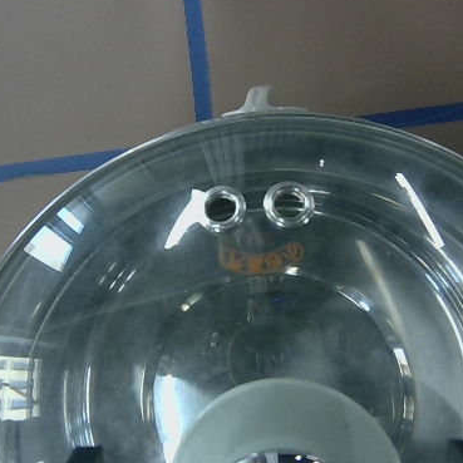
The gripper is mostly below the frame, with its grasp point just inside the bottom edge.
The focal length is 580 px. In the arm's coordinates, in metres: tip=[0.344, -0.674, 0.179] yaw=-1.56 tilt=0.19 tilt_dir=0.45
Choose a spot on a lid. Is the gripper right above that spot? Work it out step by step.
Lid: at (228, 207)
Where the gripper would land: (271, 456)
Gap right in the image ≈ -0.015 m
Gap up in the image ≈ 0.077 m
Image right, in the arm's axes = (cos(yaw), sin(yaw)) = (cos(-1.56), sin(-1.56)) = (0.011, -1.000)
Image up, in the arm's axes = (-sin(yaw), cos(yaw)) = (1.000, 0.011)
Move = gap right × image right + gap up × image up = -0.015 × (0.011, -1.000) + 0.077 × (1.000, 0.011) = (0.077, 0.016) m
Goal = tip + move = (0.344, -0.674) + (0.077, 0.016) = (0.421, -0.658) m
Distance to move = √(0.077² + 0.016²) = 0.079 m
Lined up (within 0.02 m)? 0.079 ≥ 0.02, so no
